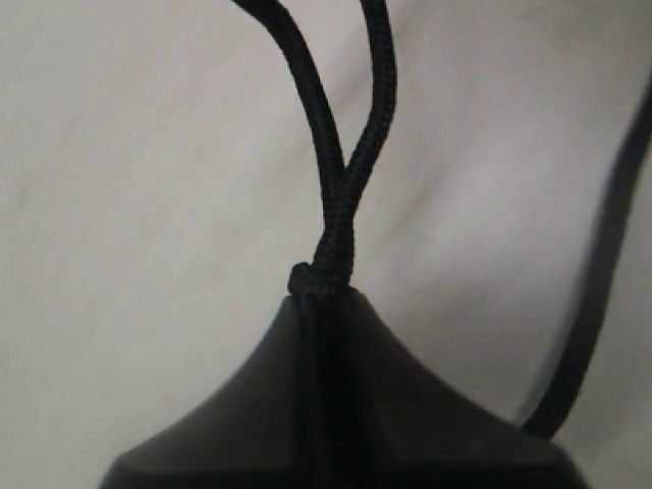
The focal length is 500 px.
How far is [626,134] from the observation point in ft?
0.57

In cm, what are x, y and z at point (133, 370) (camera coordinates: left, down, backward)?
(8.9, 7.0, -23.8)

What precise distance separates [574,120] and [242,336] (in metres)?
0.16

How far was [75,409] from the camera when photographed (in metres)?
0.25

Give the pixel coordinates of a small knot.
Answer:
[301, 276]

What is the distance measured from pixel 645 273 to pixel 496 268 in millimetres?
46

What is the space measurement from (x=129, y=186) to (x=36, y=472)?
149 millimetres

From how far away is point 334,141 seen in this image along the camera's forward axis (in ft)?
0.46

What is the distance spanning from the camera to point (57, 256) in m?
0.27

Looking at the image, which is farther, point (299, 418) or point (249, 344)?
point (249, 344)

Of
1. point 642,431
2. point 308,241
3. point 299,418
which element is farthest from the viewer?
point 308,241

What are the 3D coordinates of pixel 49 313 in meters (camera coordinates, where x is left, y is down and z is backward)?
(0.142, 0.047, -0.261)

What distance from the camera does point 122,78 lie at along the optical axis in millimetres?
266

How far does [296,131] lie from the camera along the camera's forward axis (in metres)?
0.23

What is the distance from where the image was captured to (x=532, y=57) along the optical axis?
194 millimetres

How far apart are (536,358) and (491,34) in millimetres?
125

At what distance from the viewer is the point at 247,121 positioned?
0.23 meters
